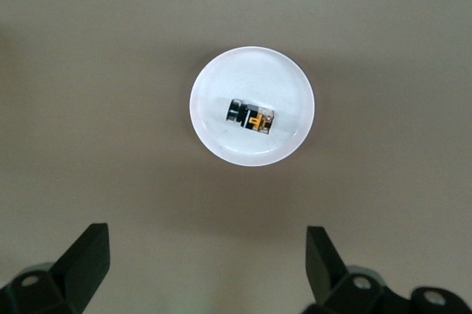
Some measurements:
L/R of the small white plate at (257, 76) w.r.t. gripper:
right
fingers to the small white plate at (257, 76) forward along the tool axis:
13.6 inches
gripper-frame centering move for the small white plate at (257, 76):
2.0 inches right / 2.9 inches up
